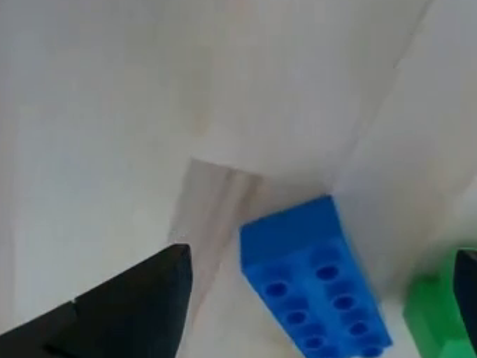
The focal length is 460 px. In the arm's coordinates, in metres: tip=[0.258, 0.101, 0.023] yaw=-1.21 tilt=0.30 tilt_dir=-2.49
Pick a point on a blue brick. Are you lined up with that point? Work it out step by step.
Blue brick: pixel (314, 283)
Spot straight below the gripper: (306, 174)
Gap right in the picture ≈ 0.001 m
Gap up in the picture ≈ -0.026 m
Picture right, in the arm's axes = (cos(yaw), sin(yaw)) = (cos(-1.21), sin(-1.21)) = (0.353, -0.936)
Picture up, in the arm's axes = (-sin(yaw), cos(yaw)) = (0.936, 0.353)
Move = gap right × picture right + gap up × picture up = 0.001 × (0.353, -0.936) + (-0.026) × (0.936, 0.353) = (-0.024, -0.010) m
Target = tip + move = (0.258, 0.101) + (-0.024, -0.010) = (0.234, 0.091) m
Length of the move = √((-0.024)² + (-0.010)²) = 0.026 m
Lined up (within 0.02 m)? 0.026 ≥ 0.02, so no
